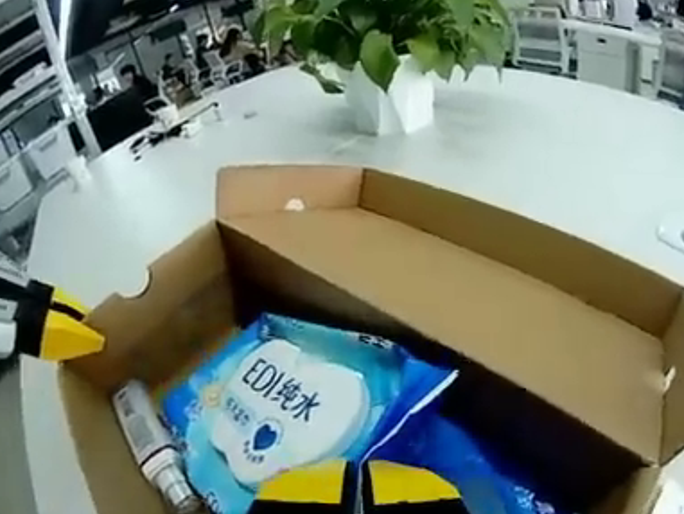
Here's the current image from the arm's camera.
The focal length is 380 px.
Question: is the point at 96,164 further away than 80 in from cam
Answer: no

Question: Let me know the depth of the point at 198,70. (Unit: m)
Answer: 5.241 m

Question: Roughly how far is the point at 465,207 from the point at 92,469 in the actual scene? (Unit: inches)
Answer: 11.8 in

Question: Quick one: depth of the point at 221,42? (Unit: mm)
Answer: 5112 mm

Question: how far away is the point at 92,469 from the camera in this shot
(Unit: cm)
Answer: 12.9 cm

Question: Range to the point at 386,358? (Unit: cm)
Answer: 14.6 cm

